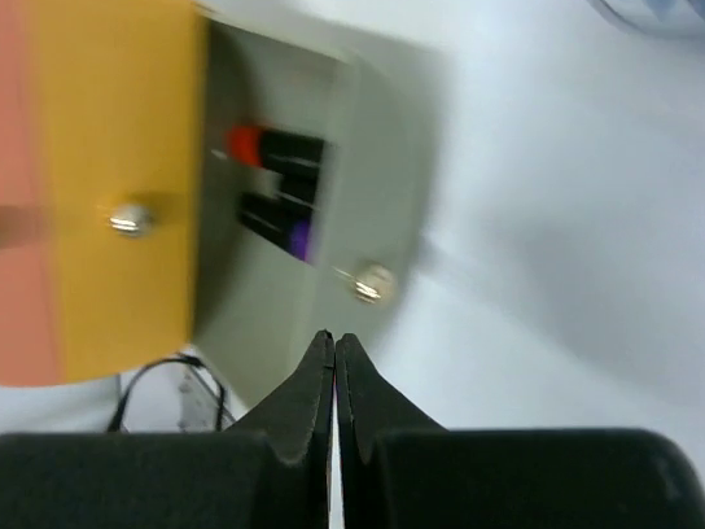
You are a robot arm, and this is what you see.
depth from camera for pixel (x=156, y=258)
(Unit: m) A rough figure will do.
0.30 m.
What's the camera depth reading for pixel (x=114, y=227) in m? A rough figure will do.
0.27 m.
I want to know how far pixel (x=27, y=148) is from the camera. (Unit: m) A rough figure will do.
0.23 m.
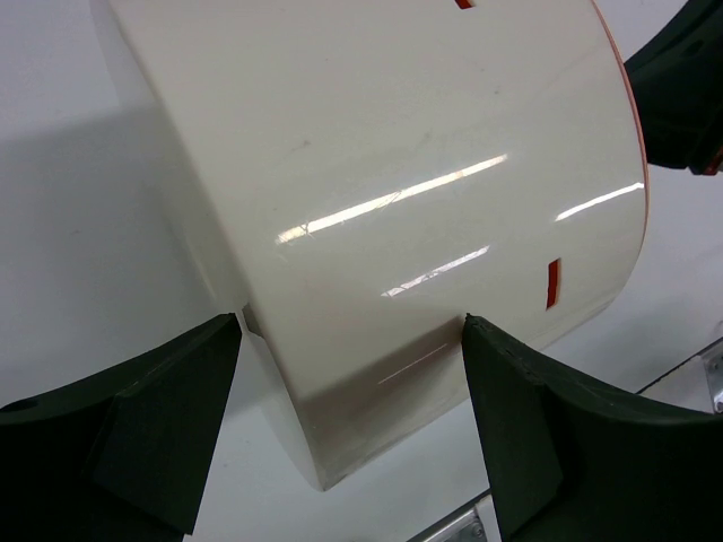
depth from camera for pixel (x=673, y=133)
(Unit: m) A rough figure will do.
0.25 m.
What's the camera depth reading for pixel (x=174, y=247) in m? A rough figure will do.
0.33 m.
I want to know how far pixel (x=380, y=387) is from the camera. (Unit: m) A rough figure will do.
0.14 m.
